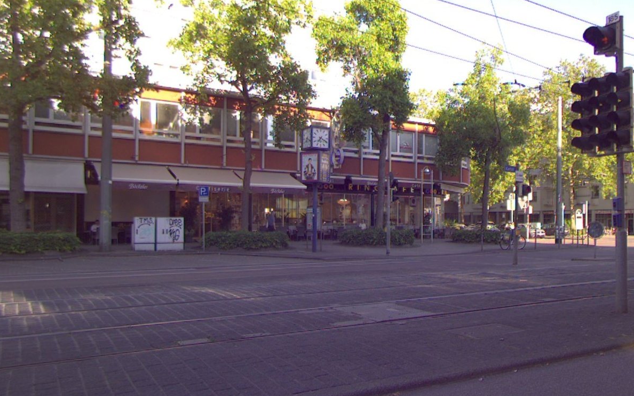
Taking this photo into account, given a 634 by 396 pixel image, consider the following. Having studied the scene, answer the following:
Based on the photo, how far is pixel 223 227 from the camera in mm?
27044

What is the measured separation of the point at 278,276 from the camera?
12206mm

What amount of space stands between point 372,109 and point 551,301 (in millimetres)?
21289

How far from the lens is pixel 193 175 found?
2673 cm

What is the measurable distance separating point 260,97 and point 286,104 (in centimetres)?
169

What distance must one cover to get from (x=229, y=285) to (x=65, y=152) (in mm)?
18701

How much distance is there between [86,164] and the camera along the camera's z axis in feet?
91.5

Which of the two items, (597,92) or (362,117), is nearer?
(597,92)

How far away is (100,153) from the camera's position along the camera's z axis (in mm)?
22693

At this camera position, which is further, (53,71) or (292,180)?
(292,180)

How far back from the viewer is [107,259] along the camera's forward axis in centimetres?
1876

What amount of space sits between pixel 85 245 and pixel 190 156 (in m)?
7.61

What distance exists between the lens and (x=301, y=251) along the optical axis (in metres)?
21.6

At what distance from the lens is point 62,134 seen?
25.7 metres

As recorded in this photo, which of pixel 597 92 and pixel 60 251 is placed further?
pixel 60 251

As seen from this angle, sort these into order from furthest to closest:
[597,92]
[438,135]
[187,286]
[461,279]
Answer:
[438,135] > [461,279] > [187,286] > [597,92]

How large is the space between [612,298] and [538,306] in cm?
110

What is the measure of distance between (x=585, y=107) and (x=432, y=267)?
7.18 m

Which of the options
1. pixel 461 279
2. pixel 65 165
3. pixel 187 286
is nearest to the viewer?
pixel 187 286

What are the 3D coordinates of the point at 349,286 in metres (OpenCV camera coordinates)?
(0.64, 1.65, 10.09)

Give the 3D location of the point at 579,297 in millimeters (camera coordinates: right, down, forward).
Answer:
(4475, 1628, 8571)

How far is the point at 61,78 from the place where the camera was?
20.6 metres

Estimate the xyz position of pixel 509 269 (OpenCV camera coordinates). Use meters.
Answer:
(5.06, 1.81, 13.41)
